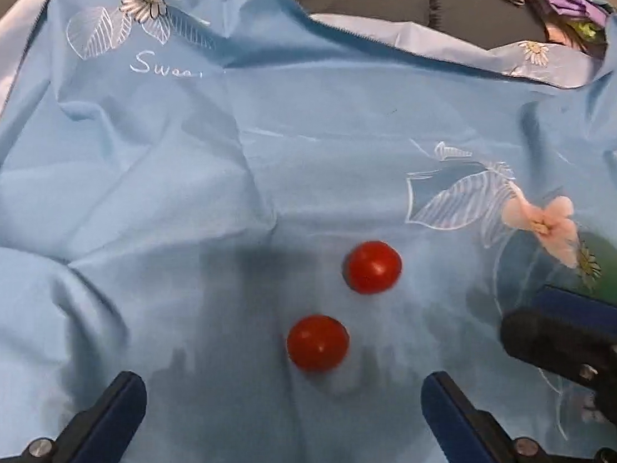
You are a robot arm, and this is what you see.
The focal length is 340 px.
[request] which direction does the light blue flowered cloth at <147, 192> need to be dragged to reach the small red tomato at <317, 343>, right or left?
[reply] Right
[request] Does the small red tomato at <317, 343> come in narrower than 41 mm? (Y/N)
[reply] Y
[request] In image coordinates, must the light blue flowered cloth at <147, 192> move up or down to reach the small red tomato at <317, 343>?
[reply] Down
